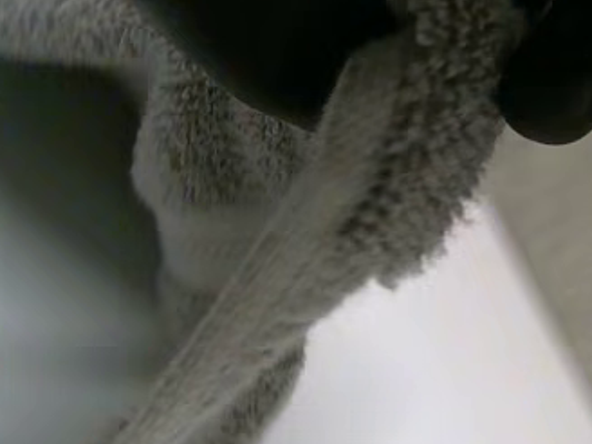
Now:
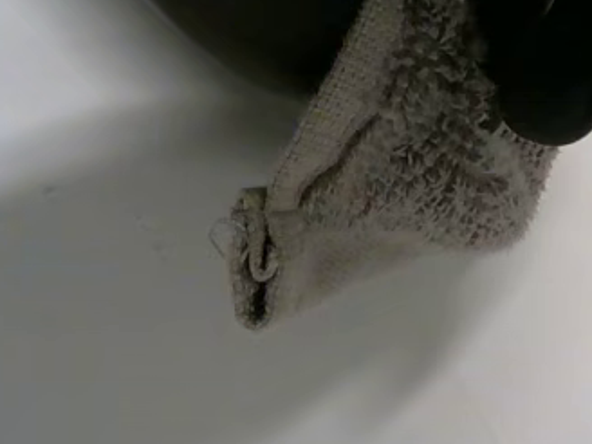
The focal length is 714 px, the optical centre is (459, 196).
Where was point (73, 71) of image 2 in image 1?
out of view
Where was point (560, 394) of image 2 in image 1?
out of view
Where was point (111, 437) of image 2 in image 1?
out of view
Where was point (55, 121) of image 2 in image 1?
out of view
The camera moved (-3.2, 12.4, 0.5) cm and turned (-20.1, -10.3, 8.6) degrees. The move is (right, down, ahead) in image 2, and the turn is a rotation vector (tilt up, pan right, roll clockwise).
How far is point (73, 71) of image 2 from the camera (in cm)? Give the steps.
Match in image 1: out of view, so can't triangulate
Depth ≈ 16.7 cm
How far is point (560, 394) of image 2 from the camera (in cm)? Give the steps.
Match in image 1: out of view, so can't triangulate
Depth ≈ 21.8 cm
